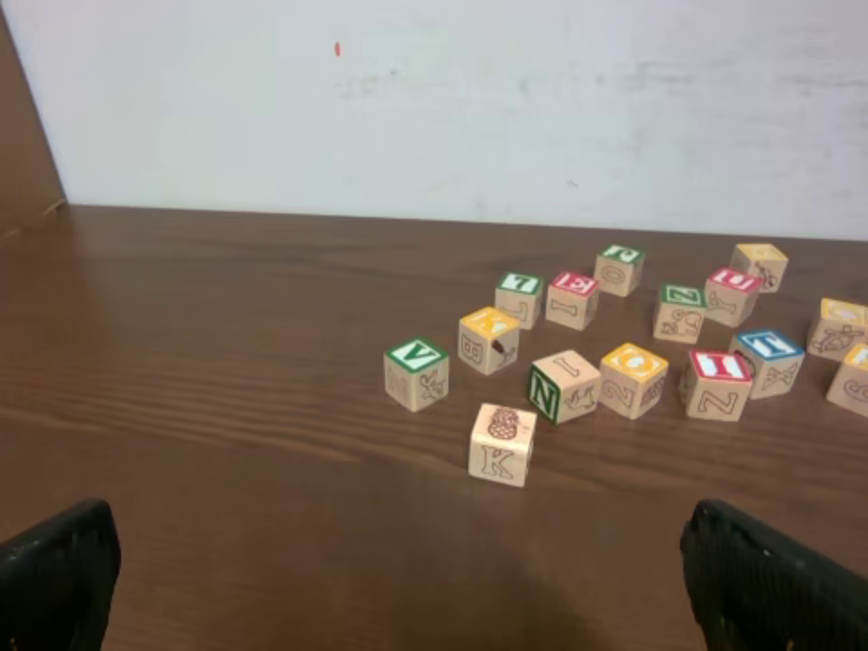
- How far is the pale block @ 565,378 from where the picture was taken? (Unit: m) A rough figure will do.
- About 0.34 m
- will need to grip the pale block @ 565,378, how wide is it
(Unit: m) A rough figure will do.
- About 0.04 m
